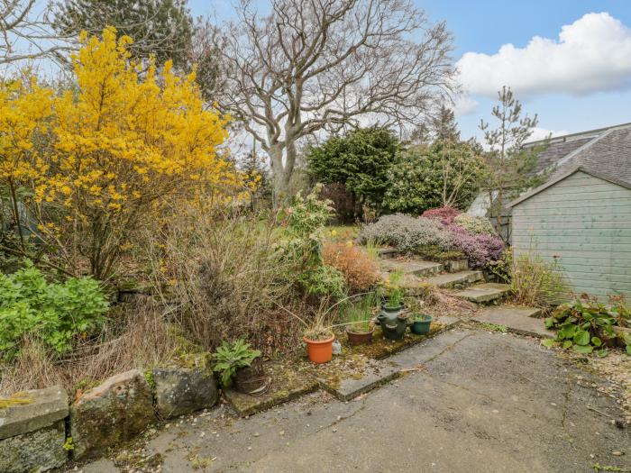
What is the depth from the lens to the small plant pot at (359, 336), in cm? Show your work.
Opposite edges: (346, 335), (373, 336)
Real span across the view ≈ 27.7 cm
Span in the image = √((373 - 346)² + (336 - 335)²) = 27 px
Focal length ≈ 340 px
Depth = focal length × real span / span in the image = 340 × 27.7 / 27 = 348.8 cm
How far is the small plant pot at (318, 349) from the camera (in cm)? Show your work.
Opposite edges: (303, 338), (334, 338)
Real span across the view ≈ 29.5 cm
Span in the image = 334 - 303 = 31 px
Depth = focal length × real span / span in the image = 340 × 29.5 / 31 = 323.5 cm
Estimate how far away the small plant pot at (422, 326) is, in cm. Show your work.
Opposite edges: (409, 325), (431, 325)
Real span across the view ≈ 24.5 cm
Span in the image = 431 - 409 = 22 px
Depth = focal length × real span / span in the image = 340 × 24.5 / 22 = 378.6 cm
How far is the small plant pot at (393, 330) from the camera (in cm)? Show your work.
Opposite edges: (380, 326), (406, 326)
Real span across the view ≈ 28.1 cm
Span in the image = 406 - 380 = 26 px
Depth = focal length × real span / span in the image = 340 × 28.1 / 26 = 367.5 cm
